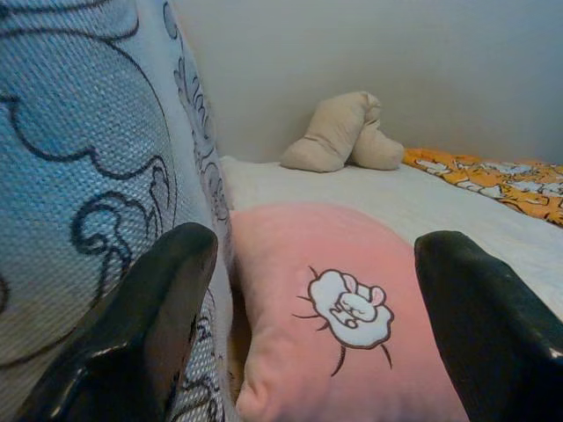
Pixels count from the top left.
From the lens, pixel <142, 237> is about 0.106 metres away.
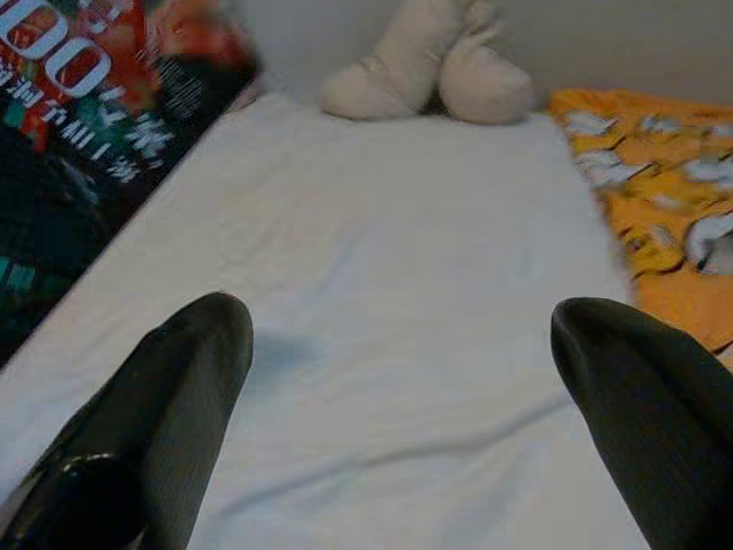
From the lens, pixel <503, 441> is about 0.284 metres away.
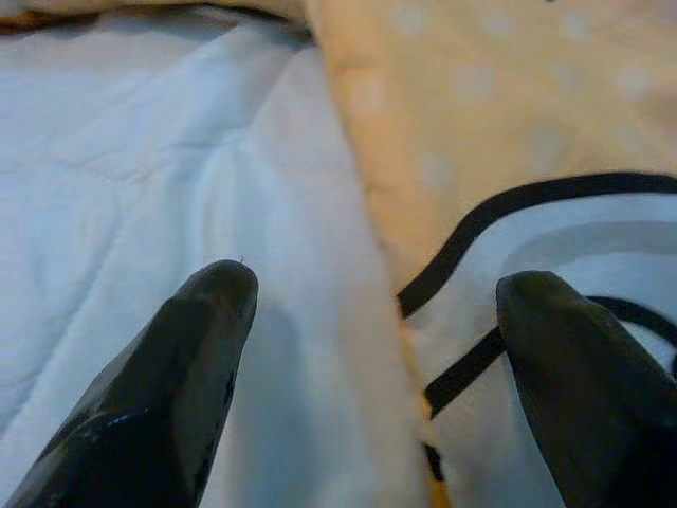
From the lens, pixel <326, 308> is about 0.121 metres away.
